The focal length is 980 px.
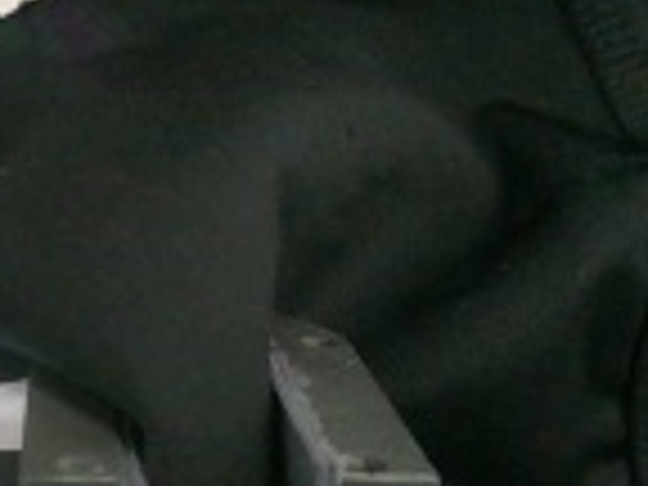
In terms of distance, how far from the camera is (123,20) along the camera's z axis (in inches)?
4.01

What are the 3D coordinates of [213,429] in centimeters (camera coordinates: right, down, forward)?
(-0.9, 1.6, 8.2)

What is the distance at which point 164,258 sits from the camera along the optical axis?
0.088m

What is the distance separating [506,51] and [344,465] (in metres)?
0.061

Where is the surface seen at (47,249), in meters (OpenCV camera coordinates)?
(-0.025, 0.000, 0.087)

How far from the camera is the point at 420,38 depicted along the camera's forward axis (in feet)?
0.386

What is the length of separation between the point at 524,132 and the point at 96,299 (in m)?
0.056

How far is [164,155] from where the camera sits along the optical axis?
0.094m

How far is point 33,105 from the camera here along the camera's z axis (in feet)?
0.310

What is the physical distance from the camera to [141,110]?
0.096 meters

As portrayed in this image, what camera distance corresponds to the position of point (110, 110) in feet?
0.314

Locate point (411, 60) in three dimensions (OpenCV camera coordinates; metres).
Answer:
(0.009, -0.020, 0.116)

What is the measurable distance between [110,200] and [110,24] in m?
0.022

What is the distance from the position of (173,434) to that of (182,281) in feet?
0.048

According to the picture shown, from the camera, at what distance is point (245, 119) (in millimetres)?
98

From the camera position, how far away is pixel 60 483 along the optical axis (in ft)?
0.235

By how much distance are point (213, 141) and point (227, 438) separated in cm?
3.0

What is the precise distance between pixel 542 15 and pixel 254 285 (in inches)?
2.06
